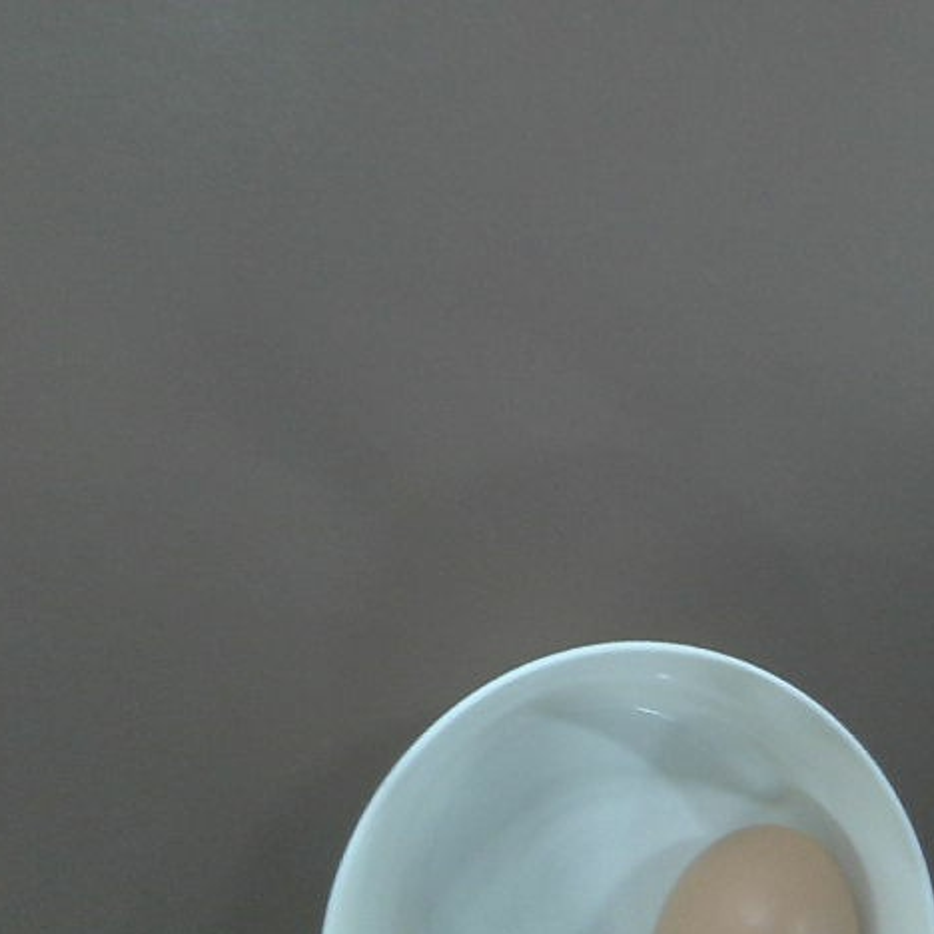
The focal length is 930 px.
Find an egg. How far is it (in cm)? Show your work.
Pixel: (761, 901)
Opposite edges: (673, 892), (853, 892)
Apparent span = 853 - 673 = 180 px
True span ≈ 3.9 cm
Depth = focal length · true span / apparent span = 930 · 3.9 / 180 = 20.1 cm
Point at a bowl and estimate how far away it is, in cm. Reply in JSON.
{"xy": [511, 799], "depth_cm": 21.6}
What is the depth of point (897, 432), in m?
0.246
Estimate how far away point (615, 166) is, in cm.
24.9
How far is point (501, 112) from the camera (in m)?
0.248
